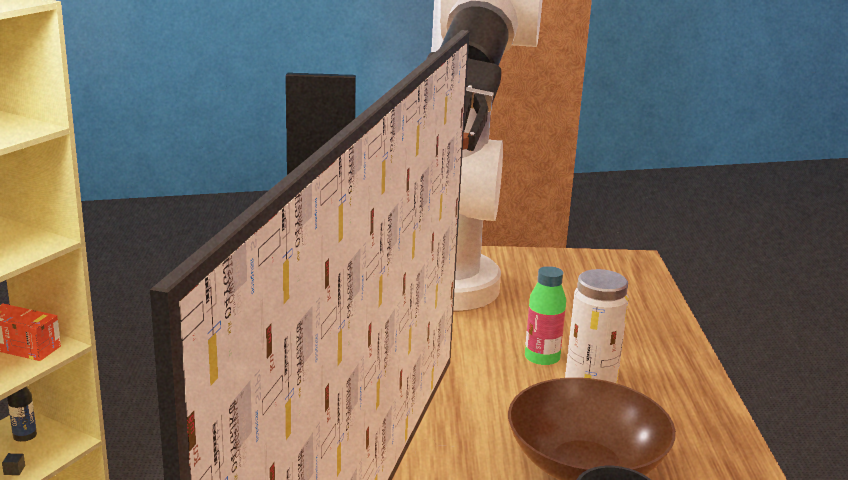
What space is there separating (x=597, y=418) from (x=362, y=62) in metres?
3.283

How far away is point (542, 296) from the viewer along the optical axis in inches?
47.93

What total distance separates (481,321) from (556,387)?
245mm

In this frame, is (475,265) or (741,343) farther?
(741,343)

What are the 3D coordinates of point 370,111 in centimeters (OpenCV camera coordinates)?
(-3.4, -8.3, 65.6)

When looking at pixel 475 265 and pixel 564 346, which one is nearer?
pixel 564 346

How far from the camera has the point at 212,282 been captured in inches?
17.80

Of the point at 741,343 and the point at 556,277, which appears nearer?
the point at 556,277

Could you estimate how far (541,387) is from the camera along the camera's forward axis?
1.108 meters

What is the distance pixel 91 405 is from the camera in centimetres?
220.1

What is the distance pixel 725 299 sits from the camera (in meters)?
3.553

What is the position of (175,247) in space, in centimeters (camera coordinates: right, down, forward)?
(-91.8, 2.8, 377.0)

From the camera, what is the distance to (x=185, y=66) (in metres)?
4.046

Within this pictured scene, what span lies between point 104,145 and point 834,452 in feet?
9.500

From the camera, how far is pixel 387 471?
2.719ft

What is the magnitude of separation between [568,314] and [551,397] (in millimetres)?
275

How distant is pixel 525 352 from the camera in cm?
126.3
